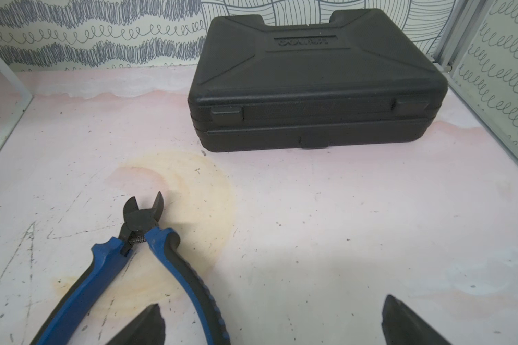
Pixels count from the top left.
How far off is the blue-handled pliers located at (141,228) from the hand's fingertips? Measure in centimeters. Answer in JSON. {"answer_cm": 12.6}
